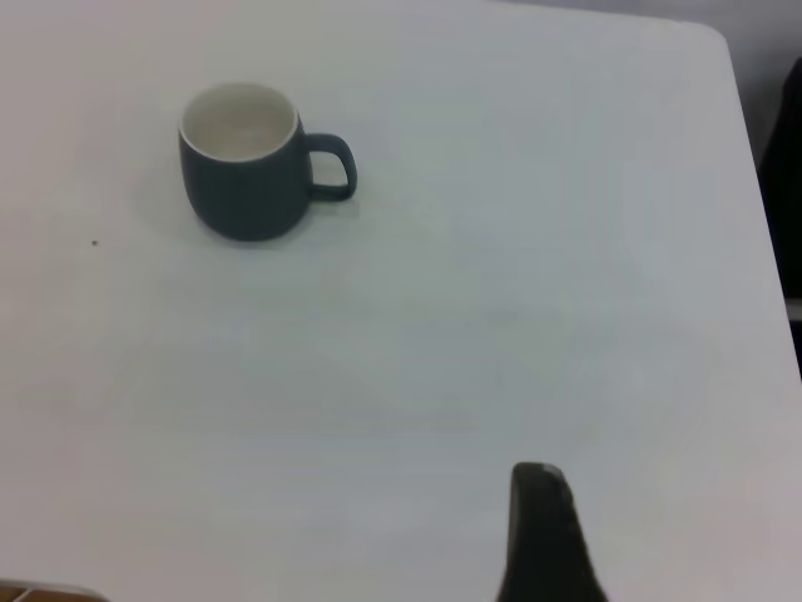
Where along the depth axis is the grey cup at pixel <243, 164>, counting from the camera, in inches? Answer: 20.2 in.
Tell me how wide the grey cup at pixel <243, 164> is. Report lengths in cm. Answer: 10.1 cm.
